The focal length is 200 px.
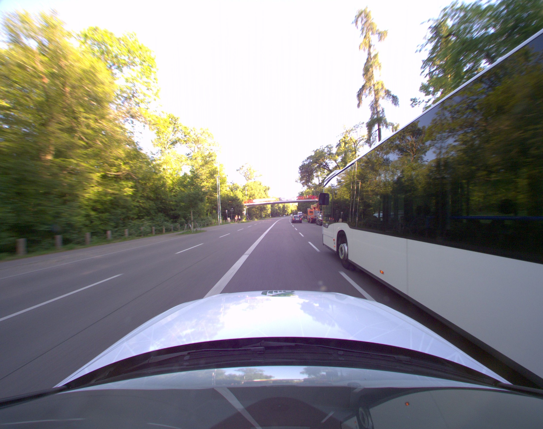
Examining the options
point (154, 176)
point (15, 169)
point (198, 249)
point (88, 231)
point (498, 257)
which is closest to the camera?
point (498, 257)

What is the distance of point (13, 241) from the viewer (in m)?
9.23

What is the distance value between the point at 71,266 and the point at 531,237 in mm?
10166

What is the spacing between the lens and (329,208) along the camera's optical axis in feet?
23.5

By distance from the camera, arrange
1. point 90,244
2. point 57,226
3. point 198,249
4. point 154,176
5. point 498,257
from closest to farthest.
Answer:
point 498,257 < point 198,249 < point 57,226 < point 90,244 < point 154,176

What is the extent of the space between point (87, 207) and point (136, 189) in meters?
6.83

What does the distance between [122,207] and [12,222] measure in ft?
21.1

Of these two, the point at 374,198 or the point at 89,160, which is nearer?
the point at 374,198

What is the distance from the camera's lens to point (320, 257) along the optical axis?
23.1 feet

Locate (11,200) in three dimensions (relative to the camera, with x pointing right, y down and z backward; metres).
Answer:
(-12.28, -0.57, -9.47)

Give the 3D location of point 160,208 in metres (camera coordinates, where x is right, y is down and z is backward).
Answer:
(-13.74, -0.52, -24.23)

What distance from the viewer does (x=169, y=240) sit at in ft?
43.4

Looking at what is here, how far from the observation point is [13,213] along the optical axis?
876 cm

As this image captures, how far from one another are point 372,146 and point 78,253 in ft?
42.0

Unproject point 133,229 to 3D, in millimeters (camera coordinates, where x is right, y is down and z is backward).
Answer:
(-12142, 1325, -17391)

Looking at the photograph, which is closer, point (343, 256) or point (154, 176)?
point (343, 256)

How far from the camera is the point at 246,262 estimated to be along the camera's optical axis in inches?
265

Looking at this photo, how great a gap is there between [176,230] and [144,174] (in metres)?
7.49

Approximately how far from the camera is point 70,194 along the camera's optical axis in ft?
46.0

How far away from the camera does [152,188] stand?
23540mm

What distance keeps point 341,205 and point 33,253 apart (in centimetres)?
1496

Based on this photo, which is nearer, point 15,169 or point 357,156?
point 357,156

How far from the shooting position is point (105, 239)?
1483cm
